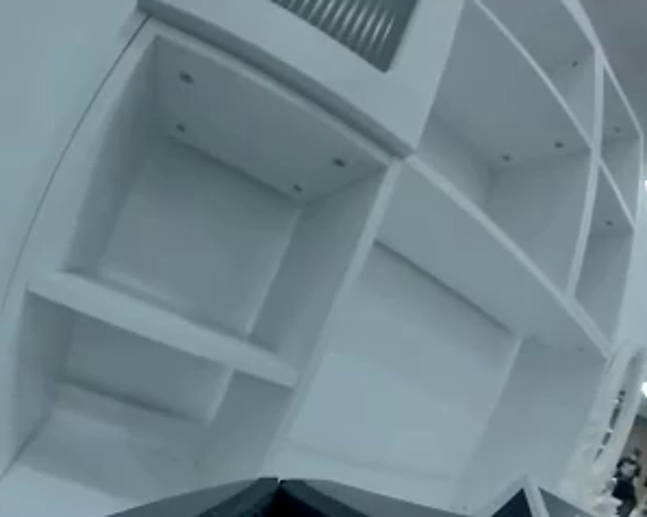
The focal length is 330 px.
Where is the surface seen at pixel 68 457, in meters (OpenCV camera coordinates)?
(-0.331, 0.252, 0.297)

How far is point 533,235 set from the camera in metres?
0.619

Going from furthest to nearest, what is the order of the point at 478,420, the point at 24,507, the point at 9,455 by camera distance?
the point at 478,420 > the point at 9,455 > the point at 24,507

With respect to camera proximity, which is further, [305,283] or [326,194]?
[326,194]

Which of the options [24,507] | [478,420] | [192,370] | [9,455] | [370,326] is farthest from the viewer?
[478,420]

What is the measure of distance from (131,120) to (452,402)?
0.827m

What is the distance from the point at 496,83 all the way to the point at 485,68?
0.038 meters

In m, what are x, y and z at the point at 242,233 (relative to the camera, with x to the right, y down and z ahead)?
(-0.127, -0.042, 0.511)

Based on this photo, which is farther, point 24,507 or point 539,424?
point 539,424

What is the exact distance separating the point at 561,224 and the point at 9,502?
0.909 m

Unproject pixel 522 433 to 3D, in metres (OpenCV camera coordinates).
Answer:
(0.517, 0.413, 0.705)

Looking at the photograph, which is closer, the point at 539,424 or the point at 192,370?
the point at 192,370

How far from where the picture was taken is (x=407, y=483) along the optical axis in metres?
0.674

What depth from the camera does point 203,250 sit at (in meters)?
0.485

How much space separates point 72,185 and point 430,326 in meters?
0.674

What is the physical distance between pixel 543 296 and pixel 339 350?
368mm

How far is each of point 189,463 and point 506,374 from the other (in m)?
0.813

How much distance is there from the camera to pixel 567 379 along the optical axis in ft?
2.245

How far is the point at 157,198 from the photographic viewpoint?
457mm

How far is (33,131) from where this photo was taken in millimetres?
205

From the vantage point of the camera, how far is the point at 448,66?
1.874ft

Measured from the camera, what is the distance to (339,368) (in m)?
0.596

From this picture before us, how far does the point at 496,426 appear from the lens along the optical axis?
30.26 inches
